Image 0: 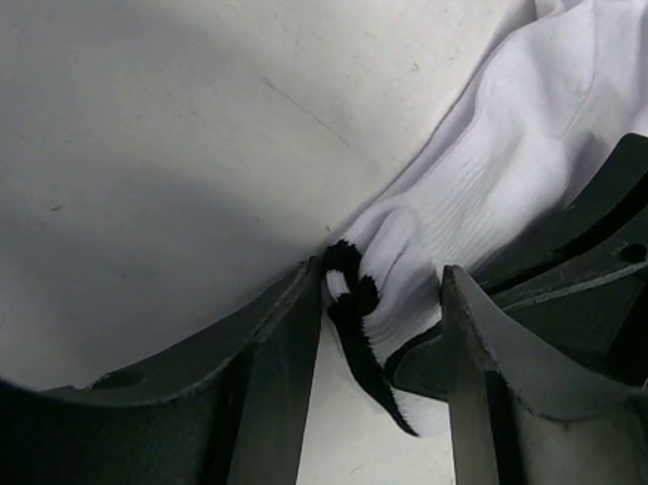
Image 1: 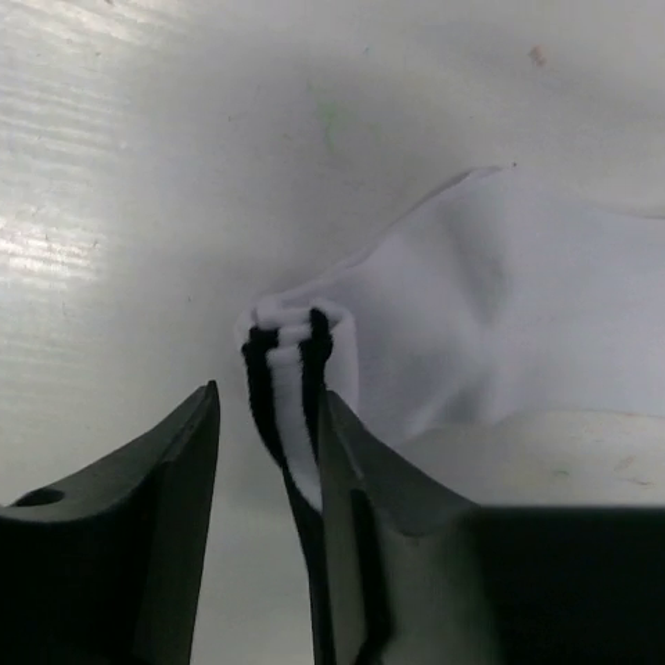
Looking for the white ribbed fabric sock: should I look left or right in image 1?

Right

